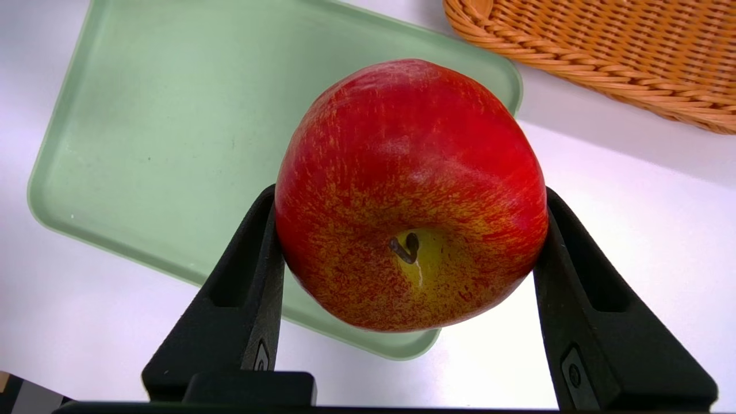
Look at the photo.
> Jaw opening for the red apple (millimetres)? Number only.
65
> How far does the camera sit from the red apple (millimetres)? Number only.
78
